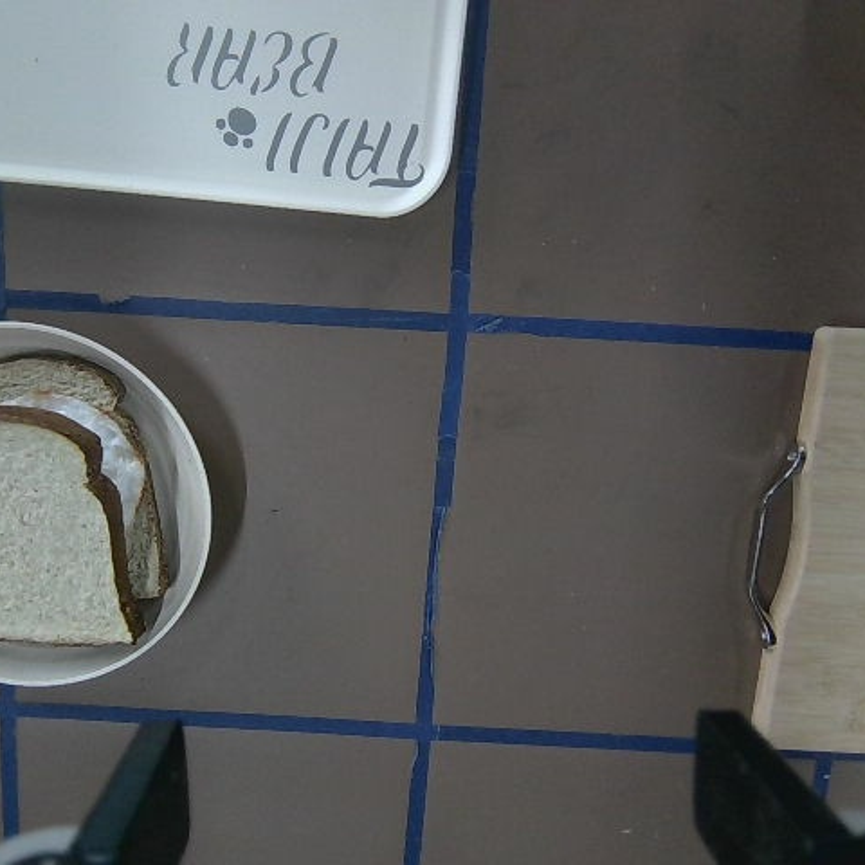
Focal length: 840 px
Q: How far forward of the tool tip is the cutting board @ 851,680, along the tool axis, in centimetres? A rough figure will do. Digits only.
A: 29
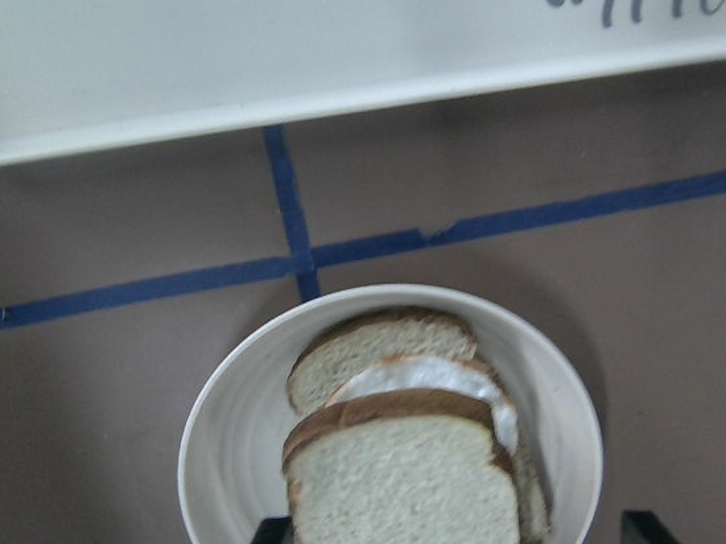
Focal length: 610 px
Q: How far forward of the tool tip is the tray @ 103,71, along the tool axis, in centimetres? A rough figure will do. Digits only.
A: 10
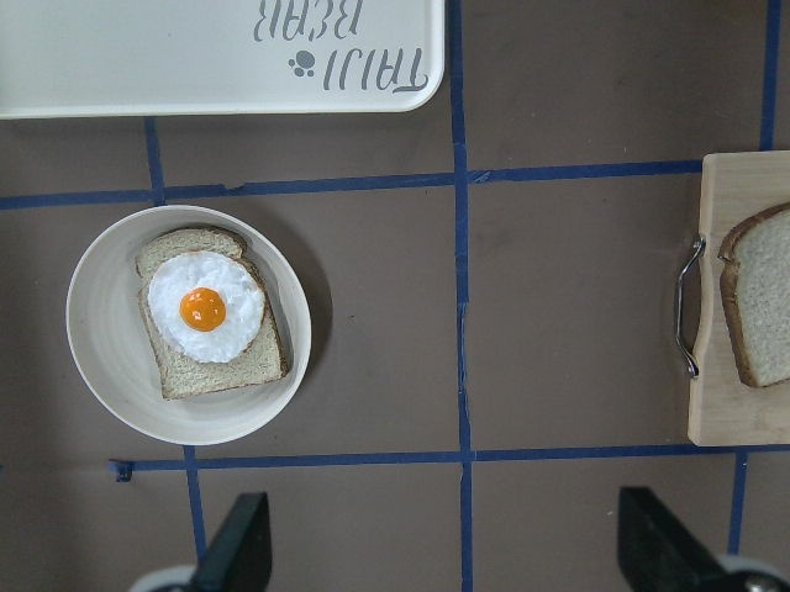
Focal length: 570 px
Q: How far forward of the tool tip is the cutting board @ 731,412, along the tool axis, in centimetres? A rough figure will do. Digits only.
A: 30
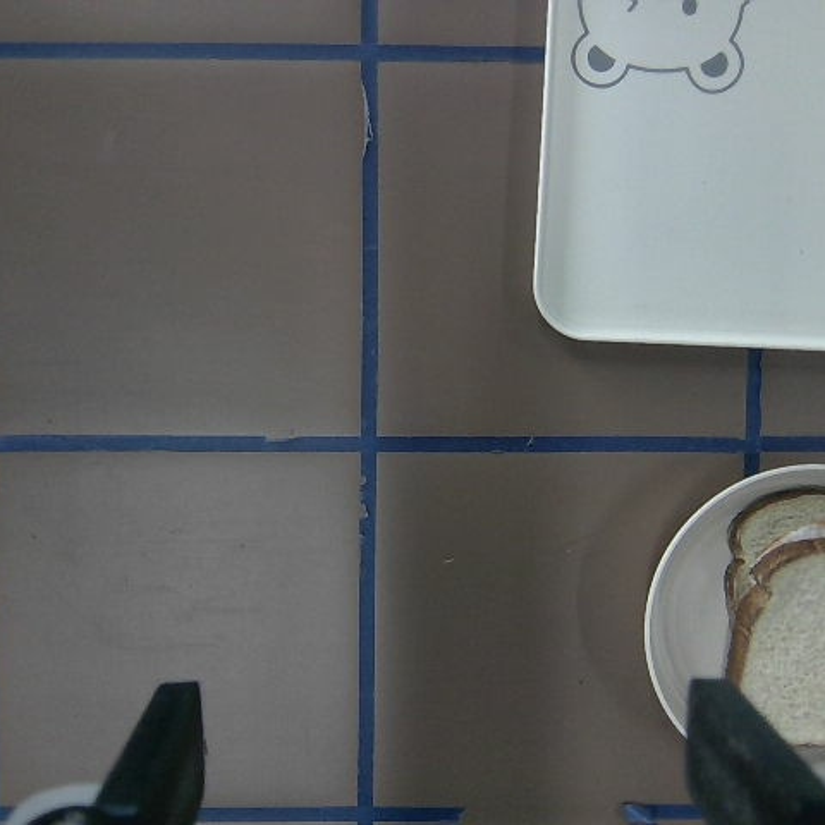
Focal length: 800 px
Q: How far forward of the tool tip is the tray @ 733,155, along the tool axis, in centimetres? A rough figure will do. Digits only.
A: 35
